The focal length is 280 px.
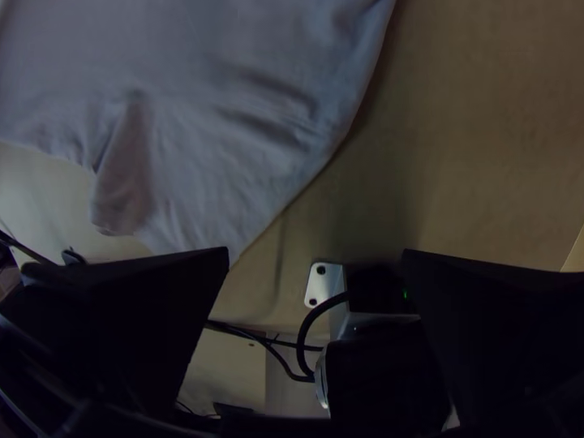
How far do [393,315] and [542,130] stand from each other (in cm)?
19.8

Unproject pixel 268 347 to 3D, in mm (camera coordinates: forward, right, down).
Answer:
(258, -26, 129)

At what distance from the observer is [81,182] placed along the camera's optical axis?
0.218 metres

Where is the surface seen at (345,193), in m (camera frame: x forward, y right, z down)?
(0.200, 0.039, -0.018)

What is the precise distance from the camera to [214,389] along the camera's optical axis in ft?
1.305

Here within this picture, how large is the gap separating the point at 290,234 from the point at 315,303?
0.260 ft

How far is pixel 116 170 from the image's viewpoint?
18.7cm

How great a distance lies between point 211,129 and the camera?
18.2 centimetres

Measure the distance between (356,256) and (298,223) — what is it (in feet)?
0.189

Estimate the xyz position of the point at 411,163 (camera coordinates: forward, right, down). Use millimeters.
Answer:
(184, 86, -39)

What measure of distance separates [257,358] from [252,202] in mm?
226

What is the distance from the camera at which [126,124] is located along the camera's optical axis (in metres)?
0.178

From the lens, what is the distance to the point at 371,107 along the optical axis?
167 mm

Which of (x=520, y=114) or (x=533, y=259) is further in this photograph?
(x=533, y=259)

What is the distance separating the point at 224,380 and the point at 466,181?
0.414 m

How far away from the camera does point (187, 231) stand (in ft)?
0.746

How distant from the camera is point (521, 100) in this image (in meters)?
0.147

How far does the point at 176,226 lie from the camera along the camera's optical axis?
22.6 cm

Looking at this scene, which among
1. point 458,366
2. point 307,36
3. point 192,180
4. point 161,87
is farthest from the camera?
point 192,180

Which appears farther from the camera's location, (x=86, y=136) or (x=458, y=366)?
(x=86, y=136)

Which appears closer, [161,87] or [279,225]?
[161,87]

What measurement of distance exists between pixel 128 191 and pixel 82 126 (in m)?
0.077

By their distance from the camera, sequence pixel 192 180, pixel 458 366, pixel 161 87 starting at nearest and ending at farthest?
pixel 458 366 < pixel 161 87 < pixel 192 180
